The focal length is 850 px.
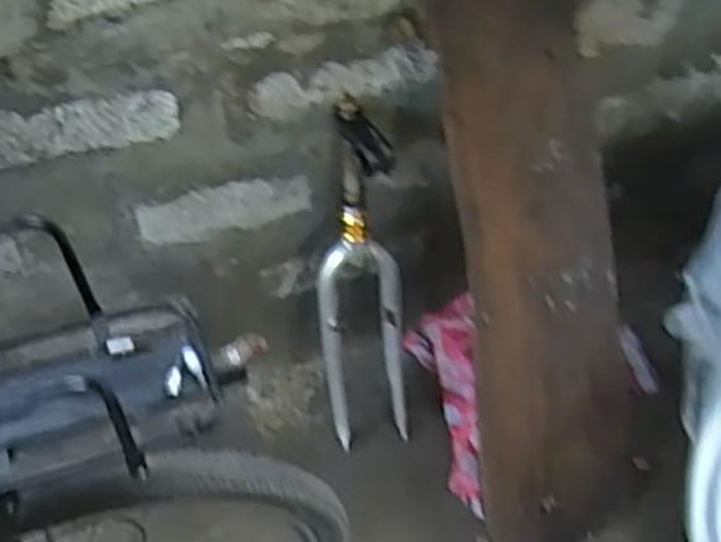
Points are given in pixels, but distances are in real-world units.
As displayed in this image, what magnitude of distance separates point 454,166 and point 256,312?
503 millimetres

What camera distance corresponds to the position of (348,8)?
107.6cm

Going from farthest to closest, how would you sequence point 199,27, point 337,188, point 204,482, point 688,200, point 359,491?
point 688,200
point 359,491
point 337,188
point 199,27
point 204,482

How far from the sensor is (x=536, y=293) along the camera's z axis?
1.252m

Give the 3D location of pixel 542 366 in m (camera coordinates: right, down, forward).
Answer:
(0.271, 0.143, 1.289)

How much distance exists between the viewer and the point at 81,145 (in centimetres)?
109.3

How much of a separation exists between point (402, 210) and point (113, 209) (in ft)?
1.660

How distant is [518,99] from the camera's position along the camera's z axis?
1159 millimetres

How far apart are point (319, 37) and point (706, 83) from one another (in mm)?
781

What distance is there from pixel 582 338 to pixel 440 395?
1.211 ft

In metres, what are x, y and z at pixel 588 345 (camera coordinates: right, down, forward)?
(0.342, 0.111, 1.295)

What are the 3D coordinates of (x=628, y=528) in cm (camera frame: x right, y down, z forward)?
(43.4, 41.8, 140.8)

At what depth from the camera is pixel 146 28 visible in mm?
1000

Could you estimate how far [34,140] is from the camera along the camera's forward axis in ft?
3.473

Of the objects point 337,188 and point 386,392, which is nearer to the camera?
point 337,188

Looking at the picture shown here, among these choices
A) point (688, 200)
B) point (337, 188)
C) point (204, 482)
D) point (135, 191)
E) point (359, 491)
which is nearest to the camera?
point (204, 482)

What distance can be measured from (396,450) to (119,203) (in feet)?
2.150

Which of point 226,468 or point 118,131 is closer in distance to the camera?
point 226,468

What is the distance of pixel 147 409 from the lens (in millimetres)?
668

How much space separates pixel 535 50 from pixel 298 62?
0.324m

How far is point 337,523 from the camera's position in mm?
992

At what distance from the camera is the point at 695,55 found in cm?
144.0

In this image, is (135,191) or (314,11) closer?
(314,11)
